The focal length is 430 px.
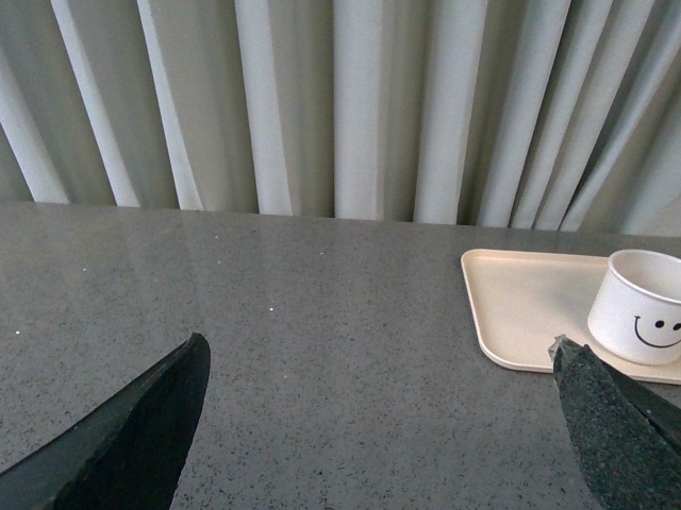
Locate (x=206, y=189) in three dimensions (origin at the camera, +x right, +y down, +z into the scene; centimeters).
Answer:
(-22.0, -11.9, 70.3)

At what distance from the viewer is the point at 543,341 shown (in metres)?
0.453

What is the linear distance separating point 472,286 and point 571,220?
264 millimetres

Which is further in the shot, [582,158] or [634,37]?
[582,158]

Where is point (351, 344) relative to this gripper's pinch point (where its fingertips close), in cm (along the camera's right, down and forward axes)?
(0.3, 6.6, 34.5)

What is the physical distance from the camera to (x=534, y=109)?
570 mm

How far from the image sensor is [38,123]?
0.669 metres

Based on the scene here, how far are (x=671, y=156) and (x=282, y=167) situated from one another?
561mm

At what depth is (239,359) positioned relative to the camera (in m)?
0.425

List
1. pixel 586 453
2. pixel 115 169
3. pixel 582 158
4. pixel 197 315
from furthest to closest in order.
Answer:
pixel 115 169 > pixel 582 158 > pixel 197 315 > pixel 586 453

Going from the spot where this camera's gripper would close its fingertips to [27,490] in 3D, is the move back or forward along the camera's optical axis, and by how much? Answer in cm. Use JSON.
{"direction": "back", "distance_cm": 4.5}

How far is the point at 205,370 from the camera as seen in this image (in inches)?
3.91

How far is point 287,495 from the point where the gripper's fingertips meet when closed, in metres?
0.258

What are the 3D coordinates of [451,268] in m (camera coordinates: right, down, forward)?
(0.153, 0.009, 0.580)

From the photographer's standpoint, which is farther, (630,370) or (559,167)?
(559,167)

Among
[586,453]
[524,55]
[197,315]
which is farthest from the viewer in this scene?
[524,55]

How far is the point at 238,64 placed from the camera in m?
0.607

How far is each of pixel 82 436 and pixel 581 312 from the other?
0.538 metres

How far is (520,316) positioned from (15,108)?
78.0 centimetres

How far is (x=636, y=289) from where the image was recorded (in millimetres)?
381

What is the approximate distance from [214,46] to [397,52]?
0.256 meters

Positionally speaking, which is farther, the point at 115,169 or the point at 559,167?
the point at 115,169

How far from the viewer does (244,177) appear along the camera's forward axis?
0.718 metres

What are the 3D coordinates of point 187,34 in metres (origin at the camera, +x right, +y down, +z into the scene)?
(-0.204, -0.304, 0.564)

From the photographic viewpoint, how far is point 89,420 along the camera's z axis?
7.0 centimetres

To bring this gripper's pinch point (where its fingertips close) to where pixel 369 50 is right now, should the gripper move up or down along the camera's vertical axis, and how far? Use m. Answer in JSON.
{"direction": "up", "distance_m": 0.295}

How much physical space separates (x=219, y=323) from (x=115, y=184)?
1.311ft
